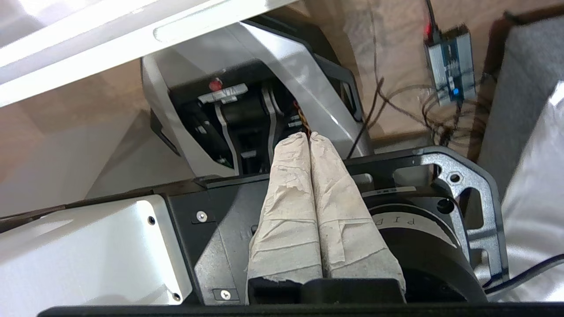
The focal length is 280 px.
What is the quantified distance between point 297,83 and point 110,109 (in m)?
0.857

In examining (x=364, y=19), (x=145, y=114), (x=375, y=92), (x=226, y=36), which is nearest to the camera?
(x=226, y=36)

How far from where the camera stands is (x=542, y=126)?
0.539 m

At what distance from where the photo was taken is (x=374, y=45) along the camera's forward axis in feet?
2.618

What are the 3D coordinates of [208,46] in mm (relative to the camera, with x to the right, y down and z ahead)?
(-152, -232, 577)

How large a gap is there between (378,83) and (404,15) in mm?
204

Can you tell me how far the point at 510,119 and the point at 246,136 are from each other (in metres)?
0.666

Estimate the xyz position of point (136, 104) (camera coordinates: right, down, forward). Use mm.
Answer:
(-553, -209, 1068)

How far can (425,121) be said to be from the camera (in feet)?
3.076

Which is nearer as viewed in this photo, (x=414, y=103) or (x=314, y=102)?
(x=314, y=102)

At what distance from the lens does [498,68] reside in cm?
79.4

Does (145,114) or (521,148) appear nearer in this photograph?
(521,148)

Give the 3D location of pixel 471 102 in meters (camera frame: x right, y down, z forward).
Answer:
(0.571, -0.173, 0.850)

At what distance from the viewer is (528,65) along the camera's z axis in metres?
0.576

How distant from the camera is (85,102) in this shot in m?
1.087

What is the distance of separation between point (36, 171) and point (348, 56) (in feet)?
3.891

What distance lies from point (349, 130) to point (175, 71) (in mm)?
440

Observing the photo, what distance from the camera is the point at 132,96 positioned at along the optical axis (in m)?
1.039

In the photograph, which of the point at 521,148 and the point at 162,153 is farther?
the point at 162,153

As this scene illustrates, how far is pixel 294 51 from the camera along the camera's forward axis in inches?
22.75

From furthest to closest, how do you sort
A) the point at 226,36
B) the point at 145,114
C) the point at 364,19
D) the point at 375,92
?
the point at 145,114, the point at 375,92, the point at 364,19, the point at 226,36

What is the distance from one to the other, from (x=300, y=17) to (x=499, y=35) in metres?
0.527

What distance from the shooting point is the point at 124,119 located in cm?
106.7
